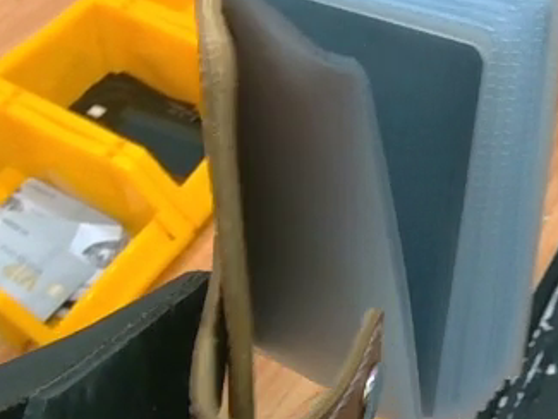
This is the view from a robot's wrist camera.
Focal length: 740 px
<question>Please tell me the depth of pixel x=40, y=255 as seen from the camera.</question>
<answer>The camera is 54.1 centimetres from pixel x=40, y=255.</answer>
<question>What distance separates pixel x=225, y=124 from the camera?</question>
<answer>About 12.6 centimetres from the camera.</answer>
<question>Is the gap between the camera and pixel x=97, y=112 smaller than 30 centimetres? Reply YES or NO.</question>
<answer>NO</answer>
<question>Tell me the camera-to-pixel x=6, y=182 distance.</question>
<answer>59.0 centimetres or so.</answer>
